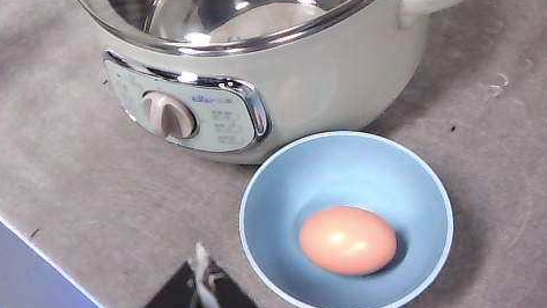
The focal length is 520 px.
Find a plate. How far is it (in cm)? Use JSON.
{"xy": [267, 231], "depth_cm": 34.2}
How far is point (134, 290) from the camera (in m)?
0.38
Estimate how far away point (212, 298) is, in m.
0.11
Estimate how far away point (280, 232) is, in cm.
35.0
